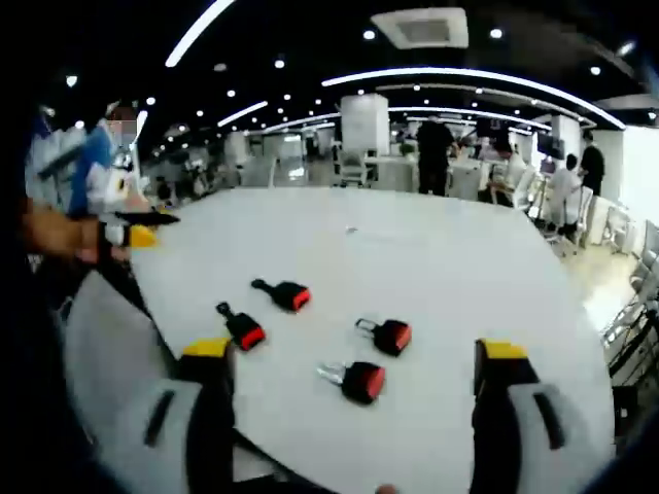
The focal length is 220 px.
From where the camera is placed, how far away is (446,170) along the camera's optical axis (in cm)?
253.4

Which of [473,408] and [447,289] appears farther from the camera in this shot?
[447,289]

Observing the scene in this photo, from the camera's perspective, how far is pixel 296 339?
0.300 m

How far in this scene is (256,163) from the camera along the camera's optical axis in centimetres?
178.8

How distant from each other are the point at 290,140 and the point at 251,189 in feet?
15.572

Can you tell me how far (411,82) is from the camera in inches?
156.14

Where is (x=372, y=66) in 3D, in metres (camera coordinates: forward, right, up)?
(3.154, 0.622, 3.629)

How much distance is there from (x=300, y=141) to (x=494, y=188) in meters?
5.055

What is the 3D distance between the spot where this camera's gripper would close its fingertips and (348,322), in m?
0.208

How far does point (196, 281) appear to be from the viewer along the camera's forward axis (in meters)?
0.444

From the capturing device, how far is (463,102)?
4.250 meters

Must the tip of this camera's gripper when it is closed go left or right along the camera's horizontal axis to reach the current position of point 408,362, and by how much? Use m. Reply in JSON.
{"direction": "right", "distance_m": 0.085}

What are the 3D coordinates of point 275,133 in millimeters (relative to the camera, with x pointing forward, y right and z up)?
(5394, -1875, 3305)

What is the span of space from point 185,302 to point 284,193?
0.972 meters

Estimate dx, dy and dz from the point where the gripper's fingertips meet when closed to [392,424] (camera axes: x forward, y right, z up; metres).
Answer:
(0.048, 0.052, -0.130)

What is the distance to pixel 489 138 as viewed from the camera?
2420mm

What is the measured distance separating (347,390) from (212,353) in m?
0.190

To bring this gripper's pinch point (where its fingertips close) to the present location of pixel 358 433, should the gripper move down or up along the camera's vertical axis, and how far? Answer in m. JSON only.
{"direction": "down", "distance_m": 0.135}

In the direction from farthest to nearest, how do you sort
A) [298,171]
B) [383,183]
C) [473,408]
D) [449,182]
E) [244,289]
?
[298,171]
[383,183]
[449,182]
[244,289]
[473,408]

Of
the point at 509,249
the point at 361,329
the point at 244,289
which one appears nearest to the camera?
the point at 361,329

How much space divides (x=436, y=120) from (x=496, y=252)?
105.24 inches

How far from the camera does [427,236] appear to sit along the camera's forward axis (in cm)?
59.5

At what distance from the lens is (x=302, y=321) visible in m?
0.332

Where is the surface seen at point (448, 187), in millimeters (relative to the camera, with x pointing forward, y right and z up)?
(2915, 1626, 921)

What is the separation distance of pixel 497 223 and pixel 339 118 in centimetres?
560.2

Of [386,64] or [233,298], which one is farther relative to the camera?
[386,64]

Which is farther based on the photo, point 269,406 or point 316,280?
point 316,280
